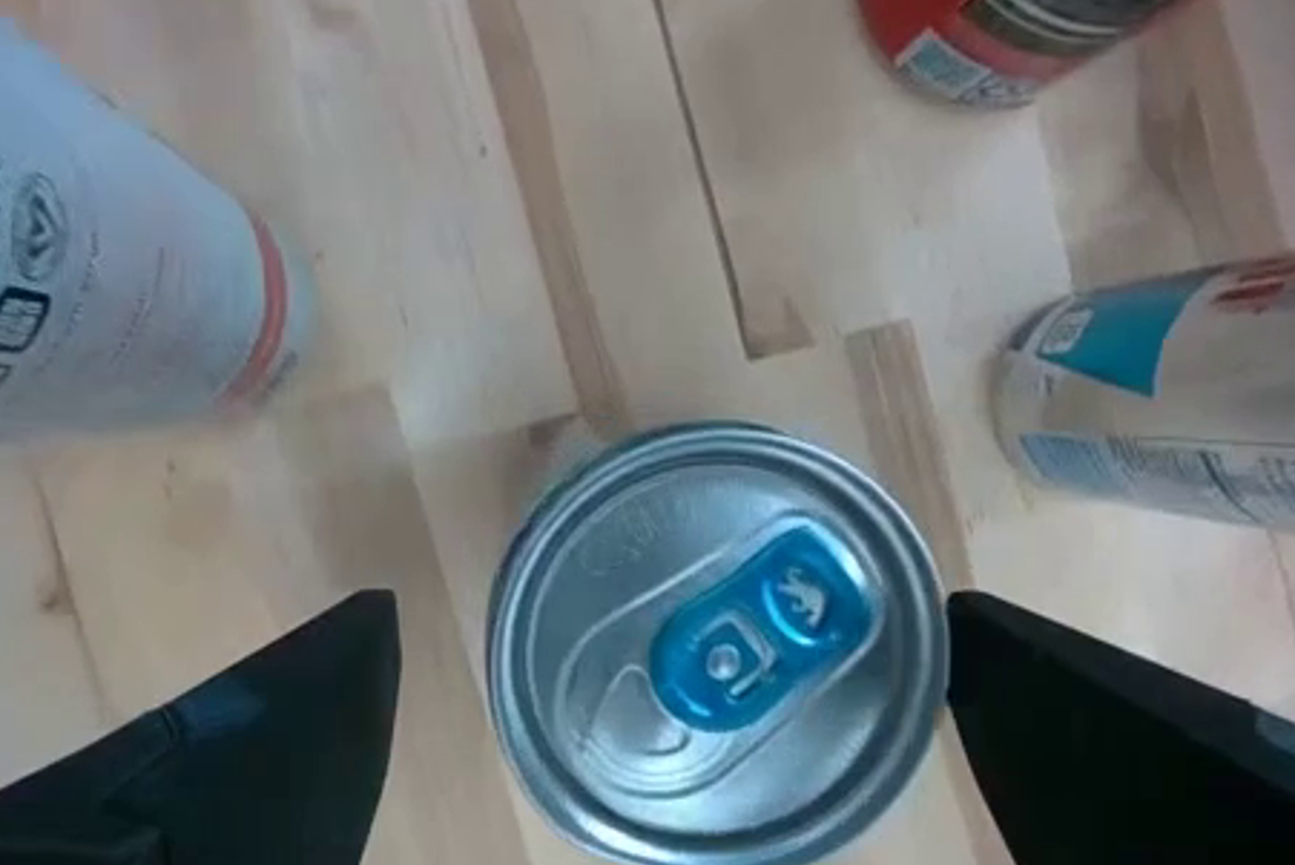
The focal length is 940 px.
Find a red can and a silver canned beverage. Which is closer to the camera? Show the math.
Red can: at (977, 33), depth ≈ 19.4 cm
Silver canned beverage: at (722, 642), depth ≈ 10.9 cm
Compare the depths: 10.9 < 19.4
Closer: silver canned beverage
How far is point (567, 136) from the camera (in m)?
0.228
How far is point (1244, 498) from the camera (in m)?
0.164
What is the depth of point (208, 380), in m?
0.168
